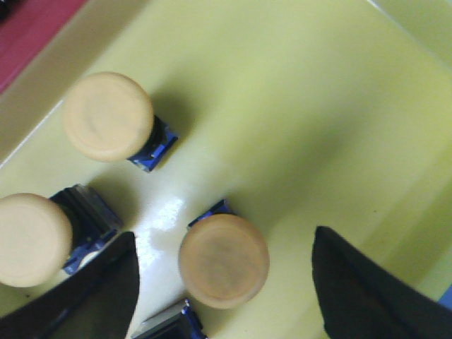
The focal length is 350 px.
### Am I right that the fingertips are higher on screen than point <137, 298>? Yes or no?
yes

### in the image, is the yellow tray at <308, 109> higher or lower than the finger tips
higher

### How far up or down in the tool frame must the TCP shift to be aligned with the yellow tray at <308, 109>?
up: 2.4 cm

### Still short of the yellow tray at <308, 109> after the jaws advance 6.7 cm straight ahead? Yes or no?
yes

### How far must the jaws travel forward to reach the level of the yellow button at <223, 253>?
2.0 cm

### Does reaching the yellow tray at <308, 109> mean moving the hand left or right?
right

